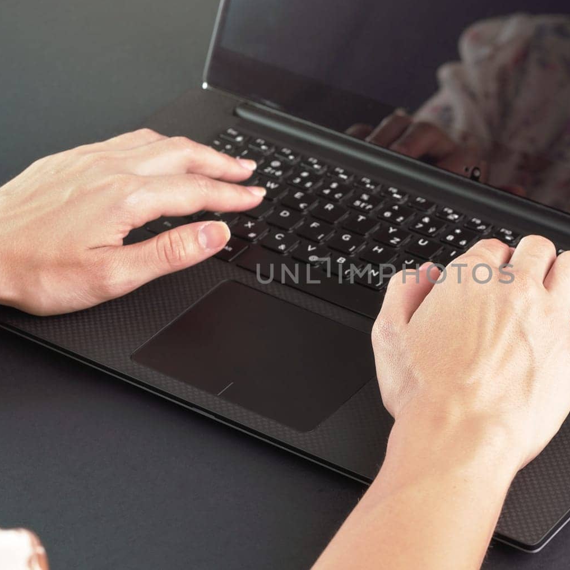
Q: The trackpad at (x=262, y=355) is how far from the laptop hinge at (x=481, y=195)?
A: Roughly 173 millimeters
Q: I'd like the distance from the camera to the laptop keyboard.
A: Roughly 800 millimeters
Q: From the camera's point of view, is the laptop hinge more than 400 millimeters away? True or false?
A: True
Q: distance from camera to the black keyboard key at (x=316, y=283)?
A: Roughly 775 millimeters
